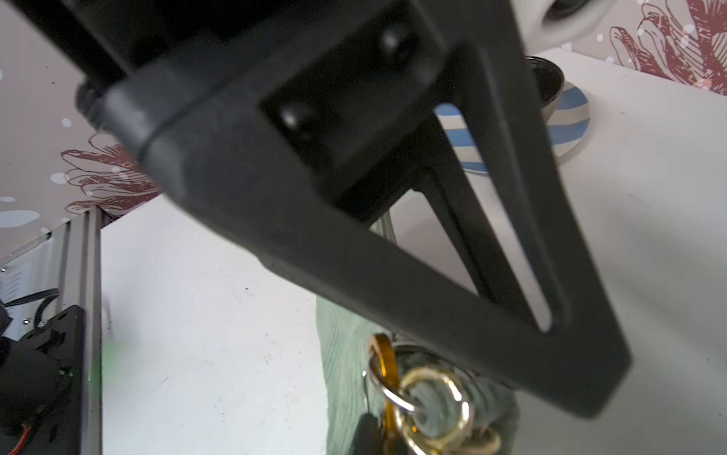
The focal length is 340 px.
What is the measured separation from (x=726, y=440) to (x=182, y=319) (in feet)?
1.498

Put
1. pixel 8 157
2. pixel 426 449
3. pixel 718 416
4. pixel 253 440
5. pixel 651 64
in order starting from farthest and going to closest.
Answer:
pixel 8 157 > pixel 651 64 > pixel 253 440 > pixel 718 416 > pixel 426 449

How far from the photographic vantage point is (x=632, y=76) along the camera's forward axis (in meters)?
0.416

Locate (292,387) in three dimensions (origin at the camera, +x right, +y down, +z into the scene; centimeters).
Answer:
(-5.9, 12.7, 29.5)

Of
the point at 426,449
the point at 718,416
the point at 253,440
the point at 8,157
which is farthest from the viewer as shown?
the point at 8,157

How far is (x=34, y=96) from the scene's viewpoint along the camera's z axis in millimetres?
496

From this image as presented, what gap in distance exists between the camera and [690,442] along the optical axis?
193mm

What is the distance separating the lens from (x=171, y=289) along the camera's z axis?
415 mm

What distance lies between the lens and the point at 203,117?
47mm

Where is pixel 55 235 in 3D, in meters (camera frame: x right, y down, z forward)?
(-0.459, 0.013, 0.557)

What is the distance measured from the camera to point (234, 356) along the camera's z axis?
333mm

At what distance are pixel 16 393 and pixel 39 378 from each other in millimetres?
18

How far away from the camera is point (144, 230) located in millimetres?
507

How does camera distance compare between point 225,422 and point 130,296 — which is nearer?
point 225,422

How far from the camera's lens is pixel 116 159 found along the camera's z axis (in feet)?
1.871

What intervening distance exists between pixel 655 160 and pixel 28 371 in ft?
2.061

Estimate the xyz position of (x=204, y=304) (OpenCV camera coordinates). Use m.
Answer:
(-0.169, 0.078, 0.384)

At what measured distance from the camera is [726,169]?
0.298 metres

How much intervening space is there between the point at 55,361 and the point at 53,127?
12.74 inches

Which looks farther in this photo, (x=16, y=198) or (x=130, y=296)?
(x=16, y=198)

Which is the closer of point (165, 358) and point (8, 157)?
point (165, 358)

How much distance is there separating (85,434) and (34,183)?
0.391 meters

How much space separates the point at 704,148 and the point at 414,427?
423 millimetres
